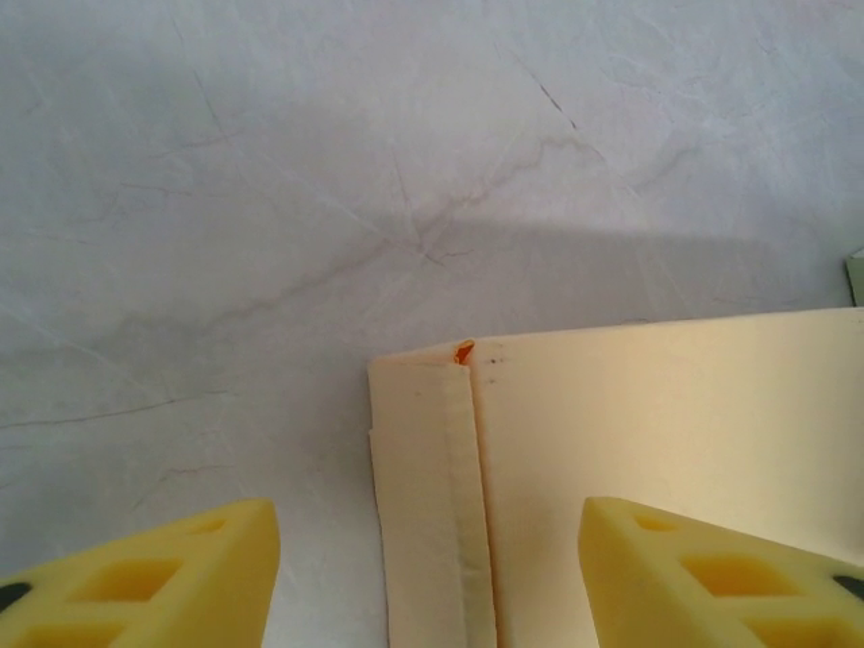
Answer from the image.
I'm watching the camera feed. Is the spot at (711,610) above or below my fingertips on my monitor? Below.
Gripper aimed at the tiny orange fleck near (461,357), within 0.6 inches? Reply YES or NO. NO.
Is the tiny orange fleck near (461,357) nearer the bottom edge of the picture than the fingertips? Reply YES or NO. NO.
